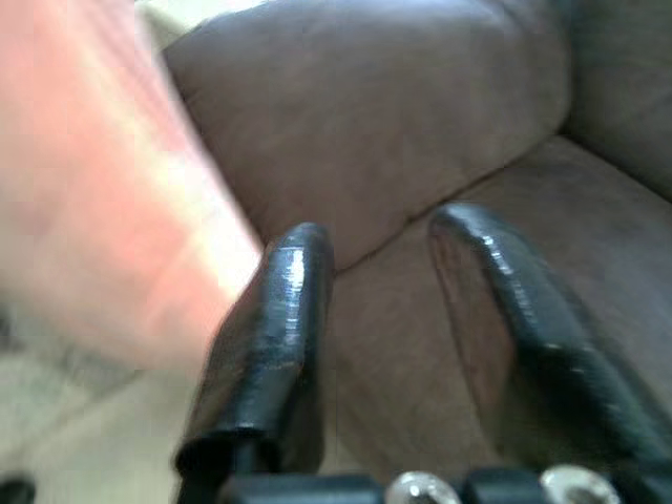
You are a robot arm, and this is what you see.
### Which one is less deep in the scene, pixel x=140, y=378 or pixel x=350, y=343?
pixel x=350, y=343

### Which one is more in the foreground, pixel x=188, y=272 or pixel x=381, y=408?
pixel x=188, y=272

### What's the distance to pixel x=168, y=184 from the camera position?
23.8 centimetres

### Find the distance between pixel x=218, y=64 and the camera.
36.9 centimetres

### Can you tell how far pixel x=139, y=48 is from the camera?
24.1 centimetres

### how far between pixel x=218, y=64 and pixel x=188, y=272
21.6 centimetres

